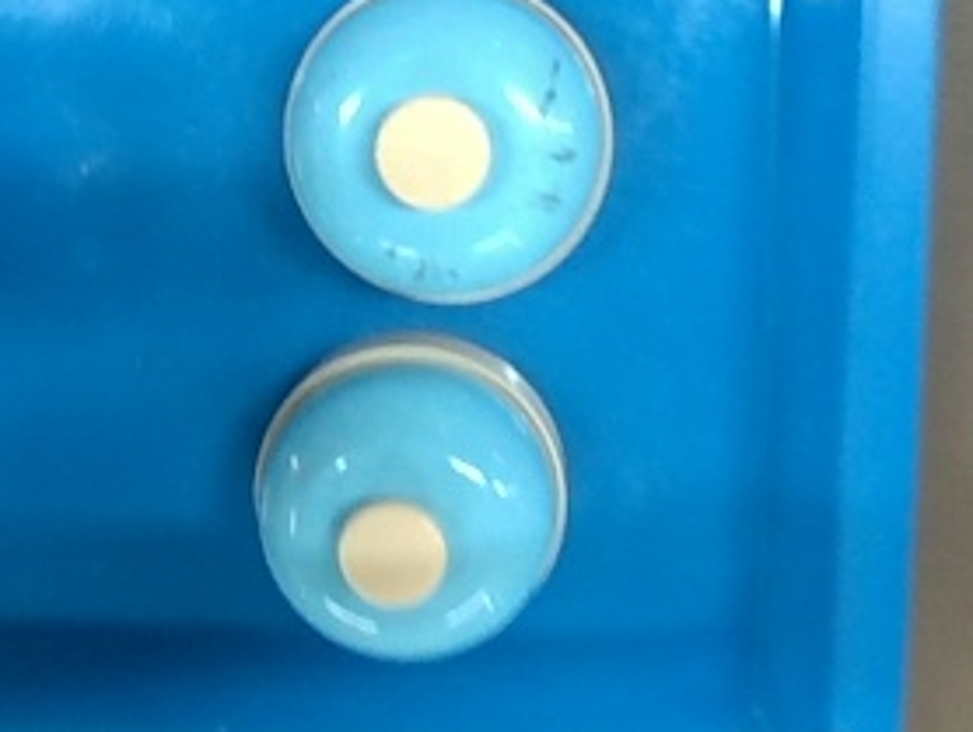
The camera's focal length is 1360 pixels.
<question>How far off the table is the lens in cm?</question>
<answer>about 27.9 centimeters</answer>
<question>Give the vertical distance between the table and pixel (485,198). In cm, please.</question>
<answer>about 4.1 centimeters</answer>
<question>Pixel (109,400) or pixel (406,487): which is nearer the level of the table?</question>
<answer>pixel (109,400)</answer>
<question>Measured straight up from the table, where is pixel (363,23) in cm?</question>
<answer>about 3.0 centimeters</answer>
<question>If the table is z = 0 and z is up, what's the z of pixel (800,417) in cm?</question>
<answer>about 1.5 centimeters</answer>
